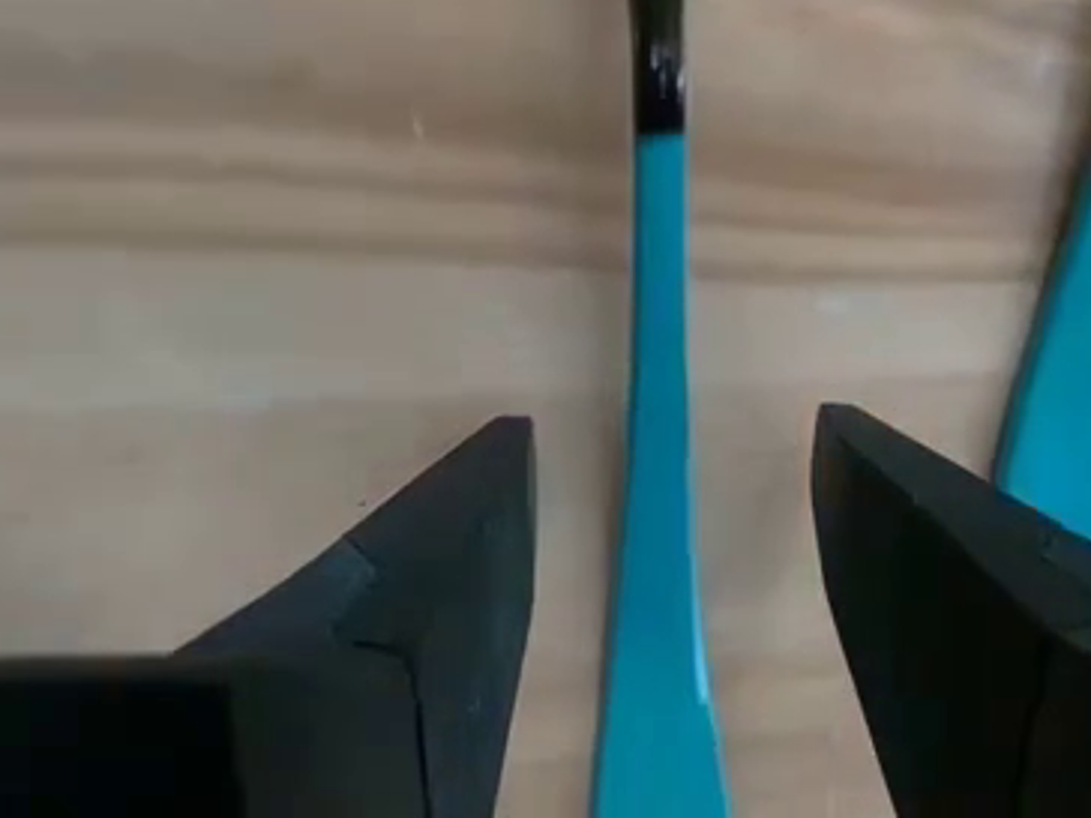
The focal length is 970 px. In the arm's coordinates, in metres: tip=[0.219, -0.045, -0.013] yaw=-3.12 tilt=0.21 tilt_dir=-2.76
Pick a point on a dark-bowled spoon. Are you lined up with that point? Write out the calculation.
Dark-bowled spoon: at (645, 97)
Where the gripper would land: (670, 445)
Error right in the image ≈ -0.004 m
Error up in the image ≈ 0.039 m
Image right, in the arm's axes = (cos(yaw), sin(yaw)) = (cos(-3.12), sin(-3.12)) = (-1.000, -0.022)
Image up, in the arm's axes = (-sin(yaw), cos(yaw)) = (0.022, -1.000)
Move = error right · image right + error up · image up = -0.004 · (-1.000, -0.022) + 0.039 · (0.022, -1.000) = (0.005, -0.039) m
Target = tip + move = (0.219, -0.045) + (0.005, -0.039) = (0.224, -0.084) m
Distance to move = √(0.005² + (-0.039)²) = 0.039 m
Lined up (within 0.02 m)? 0.039 ≥ 0.02, so no
